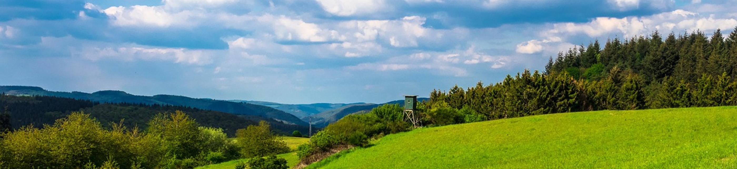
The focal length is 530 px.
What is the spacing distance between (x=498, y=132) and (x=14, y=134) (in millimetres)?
60830

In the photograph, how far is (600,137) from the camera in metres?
43.4

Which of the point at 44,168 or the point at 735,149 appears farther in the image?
the point at 44,168

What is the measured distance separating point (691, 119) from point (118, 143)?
69.1 meters

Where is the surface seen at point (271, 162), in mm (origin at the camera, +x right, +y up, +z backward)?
(-9454, -7560, -51781)

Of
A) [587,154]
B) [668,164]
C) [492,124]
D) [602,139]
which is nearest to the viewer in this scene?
[668,164]

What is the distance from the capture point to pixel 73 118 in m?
75.1

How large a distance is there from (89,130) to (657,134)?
216 feet

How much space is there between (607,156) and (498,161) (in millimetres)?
7940

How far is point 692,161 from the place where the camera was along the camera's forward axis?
1005 inches

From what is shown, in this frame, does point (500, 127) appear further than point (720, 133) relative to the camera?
Yes

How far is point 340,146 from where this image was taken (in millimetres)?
63969

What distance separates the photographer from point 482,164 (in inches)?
1490

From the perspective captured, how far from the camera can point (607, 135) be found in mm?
44000

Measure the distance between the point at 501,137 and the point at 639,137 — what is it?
1266 centimetres

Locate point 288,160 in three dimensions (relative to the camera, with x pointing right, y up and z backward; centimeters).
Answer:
(-1127, -1079, -7519)

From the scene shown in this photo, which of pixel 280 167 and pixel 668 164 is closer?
pixel 668 164

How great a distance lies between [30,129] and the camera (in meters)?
70.8

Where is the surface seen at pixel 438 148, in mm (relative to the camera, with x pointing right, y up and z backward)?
(6473, -5984, -49531)

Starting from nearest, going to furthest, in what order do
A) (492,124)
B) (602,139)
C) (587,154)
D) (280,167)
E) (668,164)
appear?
1. (668,164)
2. (587,154)
3. (602,139)
4. (280,167)
5. (492,124)

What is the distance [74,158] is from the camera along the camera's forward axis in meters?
67.1

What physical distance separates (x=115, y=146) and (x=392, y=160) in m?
45.8

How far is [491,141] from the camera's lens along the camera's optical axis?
48.8m
